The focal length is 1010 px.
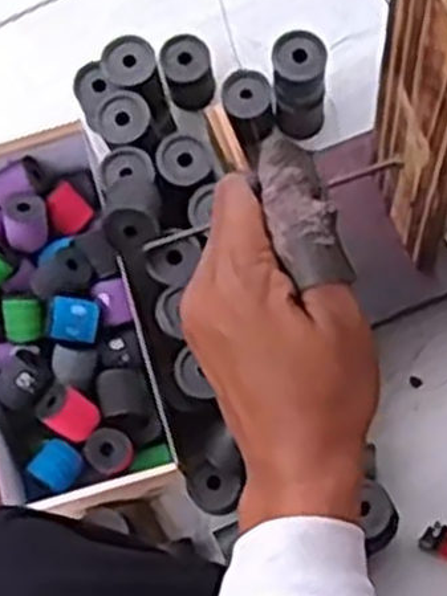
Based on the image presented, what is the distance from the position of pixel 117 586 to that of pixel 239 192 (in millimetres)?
183

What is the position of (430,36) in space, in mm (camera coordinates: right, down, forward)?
(113, -141, 570)

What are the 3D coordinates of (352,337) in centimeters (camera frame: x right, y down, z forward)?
(5.6, 1.7, 43.5)

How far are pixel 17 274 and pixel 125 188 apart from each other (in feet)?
0.377

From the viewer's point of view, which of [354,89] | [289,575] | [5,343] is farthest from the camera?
[354,89]

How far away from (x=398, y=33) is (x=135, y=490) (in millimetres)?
393

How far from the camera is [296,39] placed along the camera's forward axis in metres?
0.836

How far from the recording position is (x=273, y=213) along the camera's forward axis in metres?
0.443

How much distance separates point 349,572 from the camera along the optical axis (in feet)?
1.378

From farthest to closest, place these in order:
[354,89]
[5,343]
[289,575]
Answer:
[354,89] > [5,343] > [289,575]

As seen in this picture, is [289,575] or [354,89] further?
[354,89]

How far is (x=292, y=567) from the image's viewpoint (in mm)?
416

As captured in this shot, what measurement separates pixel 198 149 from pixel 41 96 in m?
0.206

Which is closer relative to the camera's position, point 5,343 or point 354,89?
point 5,343

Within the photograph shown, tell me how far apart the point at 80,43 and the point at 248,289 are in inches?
23.85

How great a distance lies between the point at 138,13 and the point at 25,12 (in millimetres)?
104

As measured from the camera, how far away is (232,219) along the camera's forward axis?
0.445 metres

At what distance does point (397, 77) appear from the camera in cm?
66.1

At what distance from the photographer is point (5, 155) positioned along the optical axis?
0.856 metres

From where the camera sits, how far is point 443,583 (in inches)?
31.01

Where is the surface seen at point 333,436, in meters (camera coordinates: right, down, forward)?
(0.049, 0.061, 0.440)

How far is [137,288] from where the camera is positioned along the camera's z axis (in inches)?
30.94
